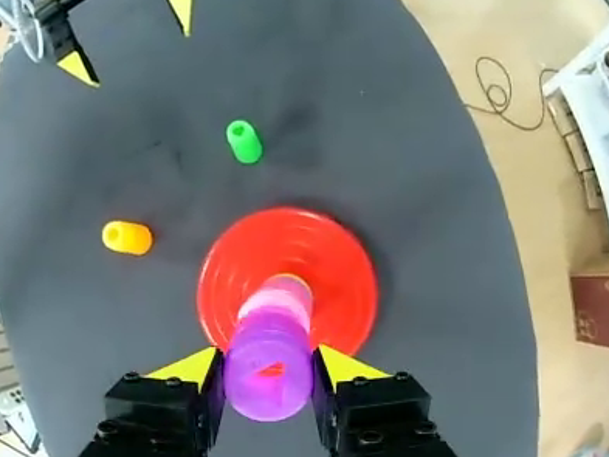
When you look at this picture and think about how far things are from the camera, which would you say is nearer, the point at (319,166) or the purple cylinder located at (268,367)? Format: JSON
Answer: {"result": "purple cylinder located at (268,367)"}
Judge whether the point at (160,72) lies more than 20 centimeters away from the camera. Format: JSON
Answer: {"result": true}
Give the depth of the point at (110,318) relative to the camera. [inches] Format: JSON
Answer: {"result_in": 12.4}
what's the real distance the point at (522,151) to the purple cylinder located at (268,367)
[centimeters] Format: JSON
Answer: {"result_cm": 141.5}
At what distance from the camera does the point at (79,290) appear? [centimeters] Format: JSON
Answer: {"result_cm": 31.9}
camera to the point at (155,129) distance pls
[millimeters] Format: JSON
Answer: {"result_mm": 335}
